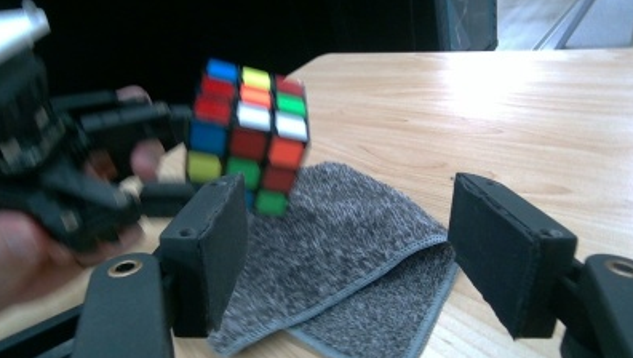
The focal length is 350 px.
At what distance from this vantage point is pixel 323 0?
1.449 metres

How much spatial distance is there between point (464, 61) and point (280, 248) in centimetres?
37.5

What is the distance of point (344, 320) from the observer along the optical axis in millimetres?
211

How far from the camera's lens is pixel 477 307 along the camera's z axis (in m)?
0.196

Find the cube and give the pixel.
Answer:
(248, 136)

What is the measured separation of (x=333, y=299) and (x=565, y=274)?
0.165 meters

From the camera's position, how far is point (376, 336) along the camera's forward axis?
19.8cm

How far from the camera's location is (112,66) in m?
0.847

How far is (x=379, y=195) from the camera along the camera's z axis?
0.238 metres

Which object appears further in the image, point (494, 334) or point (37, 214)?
point (494, 334)

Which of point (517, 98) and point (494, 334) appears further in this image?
point (517, 98)

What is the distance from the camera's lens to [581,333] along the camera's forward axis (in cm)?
6.1

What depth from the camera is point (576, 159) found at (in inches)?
10.27

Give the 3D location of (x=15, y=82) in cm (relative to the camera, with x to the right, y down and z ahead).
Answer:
(-14.7, -4.7, 16.9)

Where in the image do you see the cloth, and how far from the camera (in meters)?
(334, 206), 0.239 meters

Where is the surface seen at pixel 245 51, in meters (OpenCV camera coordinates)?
(-0.246, -0.441, 1.201)

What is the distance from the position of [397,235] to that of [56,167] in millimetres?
190

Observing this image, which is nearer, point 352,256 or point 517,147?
point 352,256

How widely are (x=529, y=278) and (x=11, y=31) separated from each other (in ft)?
0.739
